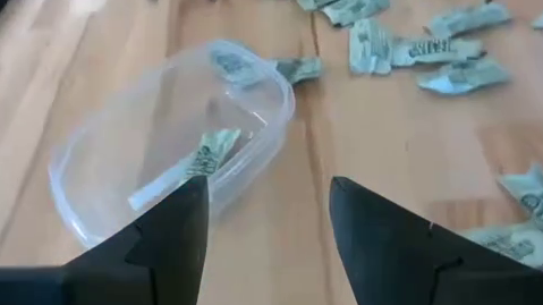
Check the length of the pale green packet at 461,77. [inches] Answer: Approximately 2.1 in.
